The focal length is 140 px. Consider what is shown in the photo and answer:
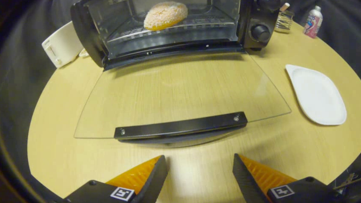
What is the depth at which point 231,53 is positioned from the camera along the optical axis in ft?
0.747

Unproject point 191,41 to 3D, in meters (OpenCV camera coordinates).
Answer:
(0.016, -0.116, 0.216)

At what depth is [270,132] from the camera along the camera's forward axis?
146mm

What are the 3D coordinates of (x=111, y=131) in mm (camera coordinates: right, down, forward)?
(-101, 48, 182)

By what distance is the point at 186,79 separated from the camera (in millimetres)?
222

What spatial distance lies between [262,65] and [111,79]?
292 millimetres

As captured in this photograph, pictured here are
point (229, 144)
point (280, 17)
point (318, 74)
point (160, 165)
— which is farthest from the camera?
point (280, 17)

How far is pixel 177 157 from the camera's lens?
0.152 metres

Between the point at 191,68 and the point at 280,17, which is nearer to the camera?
the point at 191,68

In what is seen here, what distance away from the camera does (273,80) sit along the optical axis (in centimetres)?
19.4

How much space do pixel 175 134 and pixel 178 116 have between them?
0.159ft

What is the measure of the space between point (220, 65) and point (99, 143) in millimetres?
243

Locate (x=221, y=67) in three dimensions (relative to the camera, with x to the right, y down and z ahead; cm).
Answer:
(6.8, -6.7, 22.7)

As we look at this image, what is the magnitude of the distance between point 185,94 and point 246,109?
0.091 metres

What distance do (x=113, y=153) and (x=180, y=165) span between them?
0.095m

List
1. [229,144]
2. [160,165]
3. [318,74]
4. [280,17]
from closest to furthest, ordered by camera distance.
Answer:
[160,165] → [229,144] → [318,74] → [280,17]

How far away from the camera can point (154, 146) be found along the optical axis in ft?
0.536

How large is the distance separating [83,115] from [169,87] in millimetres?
170

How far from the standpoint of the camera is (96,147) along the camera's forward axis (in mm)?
170

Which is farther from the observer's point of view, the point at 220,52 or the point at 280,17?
the point at 280,17

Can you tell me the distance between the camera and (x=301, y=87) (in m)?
0.169

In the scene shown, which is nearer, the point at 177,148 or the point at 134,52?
the point at 177,148

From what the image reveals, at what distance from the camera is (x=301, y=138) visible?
127mm
